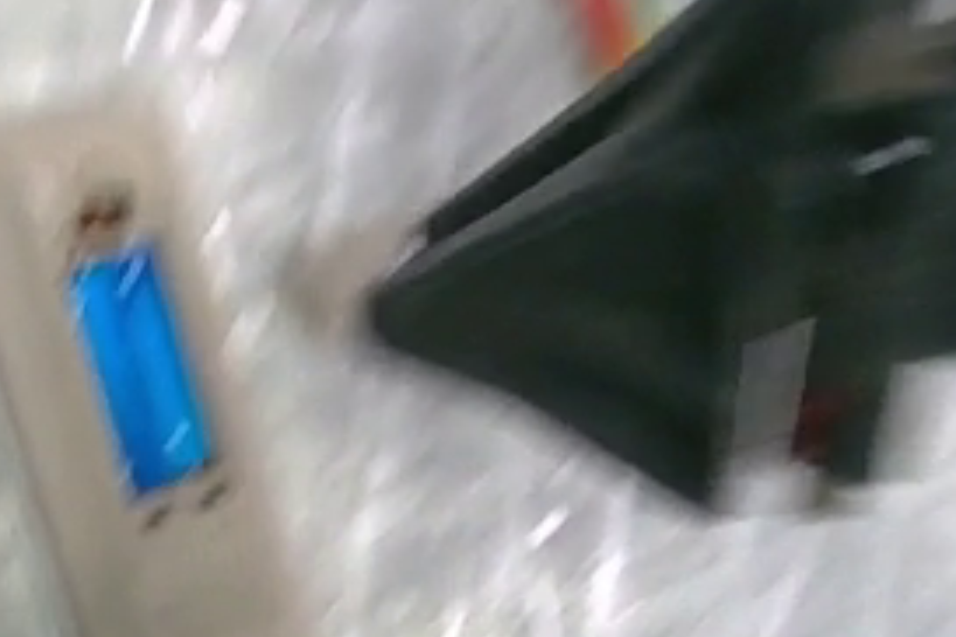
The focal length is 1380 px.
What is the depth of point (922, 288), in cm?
18.6
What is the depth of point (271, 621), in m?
0.272
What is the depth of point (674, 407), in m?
0.231
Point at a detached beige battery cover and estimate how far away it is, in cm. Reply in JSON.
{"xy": [75, 232], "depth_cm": 24.7}
